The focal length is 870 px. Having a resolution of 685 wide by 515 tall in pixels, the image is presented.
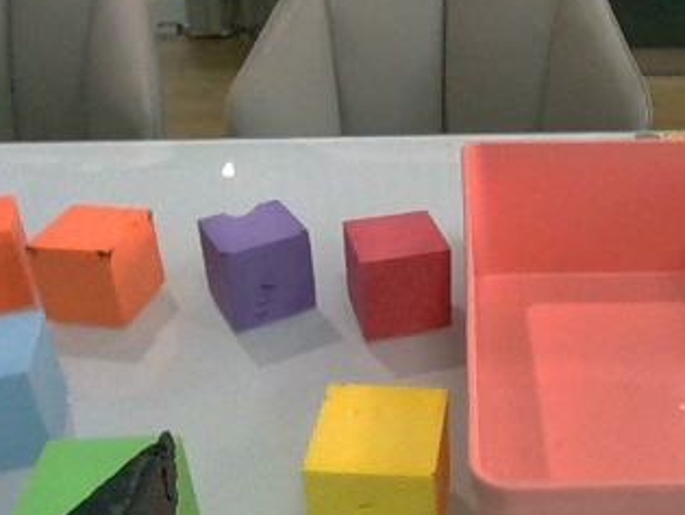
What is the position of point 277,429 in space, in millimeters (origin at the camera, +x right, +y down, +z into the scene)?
(-37, 99, 506)

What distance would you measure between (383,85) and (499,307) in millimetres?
553

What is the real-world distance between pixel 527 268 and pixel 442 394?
23.3 cm

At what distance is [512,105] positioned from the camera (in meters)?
1.06

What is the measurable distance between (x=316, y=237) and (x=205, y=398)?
20.5 centimetres

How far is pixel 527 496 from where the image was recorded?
0.31 m

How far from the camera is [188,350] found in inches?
22.89

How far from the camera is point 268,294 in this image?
589mm

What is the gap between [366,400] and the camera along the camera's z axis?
0.42 meters

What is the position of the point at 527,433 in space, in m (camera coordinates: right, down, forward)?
(0.104, 0.099, 0.480)

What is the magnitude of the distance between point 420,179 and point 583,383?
1.062ft

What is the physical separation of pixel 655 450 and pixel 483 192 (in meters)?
0.22

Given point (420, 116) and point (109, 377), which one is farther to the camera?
point (420, 116)

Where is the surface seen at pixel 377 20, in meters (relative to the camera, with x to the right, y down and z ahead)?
(0.044, -0.291, 1.066)

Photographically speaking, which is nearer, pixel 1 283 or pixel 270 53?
pixel 1 283

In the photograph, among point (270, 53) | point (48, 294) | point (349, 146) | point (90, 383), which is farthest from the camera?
point (270, 53)

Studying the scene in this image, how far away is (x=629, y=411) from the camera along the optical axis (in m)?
0.49

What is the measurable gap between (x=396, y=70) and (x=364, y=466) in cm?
77.5

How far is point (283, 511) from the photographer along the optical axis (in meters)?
0.45

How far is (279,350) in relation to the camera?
573 millimetres

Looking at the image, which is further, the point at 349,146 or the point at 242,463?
the point at 349,146

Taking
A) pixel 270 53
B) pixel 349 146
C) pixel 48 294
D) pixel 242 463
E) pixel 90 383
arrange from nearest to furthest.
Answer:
pixel 242 463
pixel 90 383
pixel 48 294
pixel 349 146
pixel 270 53

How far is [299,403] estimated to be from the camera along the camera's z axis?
0.53m
